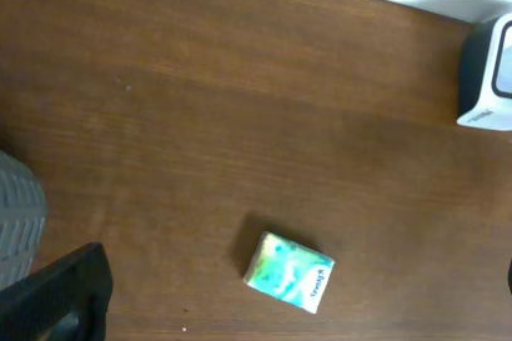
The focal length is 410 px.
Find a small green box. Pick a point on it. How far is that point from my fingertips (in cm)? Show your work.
Where the fingertips would meet: pixel (309, 263), depth: about 9.5 cm
Small green box: pixel (289, 272), depth: about 38.8 cm
Forward = object depth - fingertip depth = 38.8 - 9.5 = 29.3 cm
Right of the fingertips: about -2.3 cm
Down from the fingertips: about 11.3 cm
Straight-line distance = sqrt(forward^2 + right^2 + down^2) = sqrt(29.3^2 + (-2.3)^2 + 11.3^2) = 31.5 cm
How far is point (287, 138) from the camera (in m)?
0.446
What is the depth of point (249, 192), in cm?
42.4
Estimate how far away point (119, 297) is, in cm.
37.4
